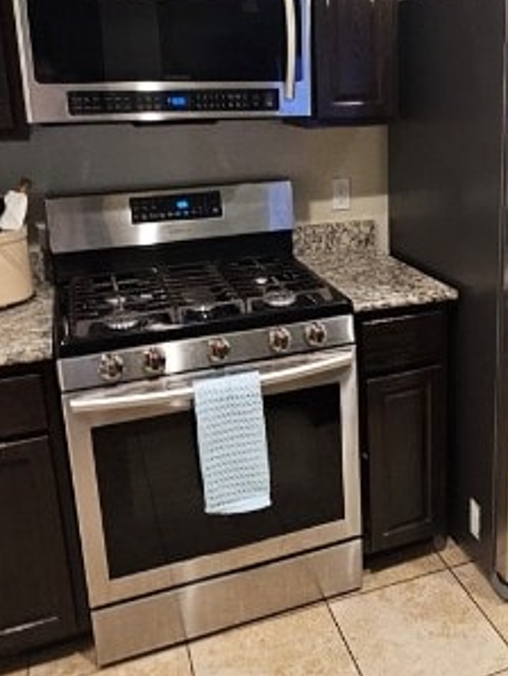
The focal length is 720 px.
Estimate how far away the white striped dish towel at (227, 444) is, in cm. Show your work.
Edges: (225, 375), (239, 515)
Actual span ≈ 36.8 cm
Span in pixels = √((239 - 225)² + (515 - 375)²) = 141 px
Distance = focal length × actual span / span in pixels = 720 × 36.8 / 141 = 187.9 cm
